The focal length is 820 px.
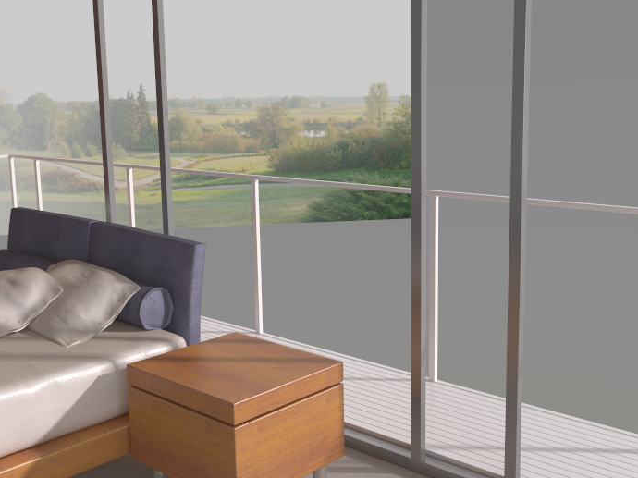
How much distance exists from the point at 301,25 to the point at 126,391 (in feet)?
69.0

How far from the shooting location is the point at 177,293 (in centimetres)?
367

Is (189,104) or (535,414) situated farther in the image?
(189,104)

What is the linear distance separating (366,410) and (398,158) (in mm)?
20706

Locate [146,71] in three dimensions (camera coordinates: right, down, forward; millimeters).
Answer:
(-4822, -4682, 22893)

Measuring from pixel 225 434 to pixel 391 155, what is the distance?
71.5 ft

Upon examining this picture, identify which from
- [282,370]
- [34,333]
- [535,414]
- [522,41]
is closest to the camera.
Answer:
[522,41]

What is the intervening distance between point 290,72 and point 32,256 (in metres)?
19.7

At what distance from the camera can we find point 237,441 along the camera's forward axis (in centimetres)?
280

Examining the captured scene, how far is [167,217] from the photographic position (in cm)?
446

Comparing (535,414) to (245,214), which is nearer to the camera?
(535,414)

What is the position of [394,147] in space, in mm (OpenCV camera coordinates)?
(2232, -2711, 24216)

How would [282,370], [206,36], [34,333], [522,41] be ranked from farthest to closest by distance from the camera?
[206,36] > [34,333] > [282,370] > [522,41]

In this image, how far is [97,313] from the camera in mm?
3579

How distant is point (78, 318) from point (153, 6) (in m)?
1.74

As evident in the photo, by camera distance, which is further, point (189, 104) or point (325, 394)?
point (189, 104)

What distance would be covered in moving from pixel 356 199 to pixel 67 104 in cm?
865

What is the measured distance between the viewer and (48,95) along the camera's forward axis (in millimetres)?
22673

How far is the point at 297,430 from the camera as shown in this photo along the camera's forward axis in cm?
302

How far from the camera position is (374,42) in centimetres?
2360

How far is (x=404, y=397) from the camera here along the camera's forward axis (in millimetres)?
4114

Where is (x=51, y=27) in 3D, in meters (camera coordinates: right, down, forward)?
(-7.31, -5.78, 22.35)

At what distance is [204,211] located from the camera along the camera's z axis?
2382 centimetres
